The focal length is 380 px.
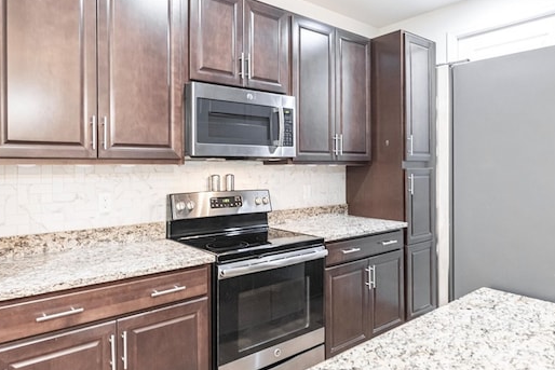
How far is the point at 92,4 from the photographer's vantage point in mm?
1817

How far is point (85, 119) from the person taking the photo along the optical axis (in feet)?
5.99

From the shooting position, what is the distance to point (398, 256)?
9.42ft

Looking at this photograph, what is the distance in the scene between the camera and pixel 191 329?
6.03 feet

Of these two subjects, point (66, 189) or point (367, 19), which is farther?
point (367, 19)

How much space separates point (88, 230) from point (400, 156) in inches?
86.6

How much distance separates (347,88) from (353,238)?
3.92 feet

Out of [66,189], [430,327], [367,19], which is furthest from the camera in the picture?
[367,19]

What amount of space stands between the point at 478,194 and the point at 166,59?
5.48 ft

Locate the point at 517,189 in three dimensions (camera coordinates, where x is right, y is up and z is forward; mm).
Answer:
(769, -14, 1169)

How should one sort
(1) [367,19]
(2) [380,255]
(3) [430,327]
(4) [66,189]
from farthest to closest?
1. (1) [367,19]
2. (2) [380,255]
3. (4) [66,189]
4. (3) [430,327]

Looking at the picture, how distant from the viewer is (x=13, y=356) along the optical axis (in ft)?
4.68

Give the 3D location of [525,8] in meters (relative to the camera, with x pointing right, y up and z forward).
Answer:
(1.86, 1.33, 2.69)

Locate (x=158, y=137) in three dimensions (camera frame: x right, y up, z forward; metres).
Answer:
(-0.64, 0.26, 2.04)

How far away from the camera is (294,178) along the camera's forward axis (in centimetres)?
311

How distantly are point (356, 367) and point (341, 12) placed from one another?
10.7 feet

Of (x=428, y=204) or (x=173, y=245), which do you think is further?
(x=428, y=204)

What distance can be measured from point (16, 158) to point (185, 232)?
101cm

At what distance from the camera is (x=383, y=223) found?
2871 millimetres

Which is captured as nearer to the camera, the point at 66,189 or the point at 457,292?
the point at 457,292

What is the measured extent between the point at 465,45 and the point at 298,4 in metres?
1.46

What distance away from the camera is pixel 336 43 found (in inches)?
112

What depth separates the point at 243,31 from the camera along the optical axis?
232 centimetres
